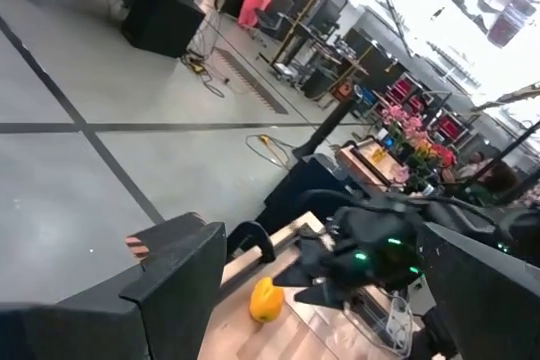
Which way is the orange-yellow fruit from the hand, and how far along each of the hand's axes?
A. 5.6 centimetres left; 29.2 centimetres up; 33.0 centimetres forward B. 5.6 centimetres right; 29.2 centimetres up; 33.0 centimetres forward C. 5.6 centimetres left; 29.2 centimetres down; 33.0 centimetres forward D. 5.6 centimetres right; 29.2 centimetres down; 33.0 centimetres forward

C

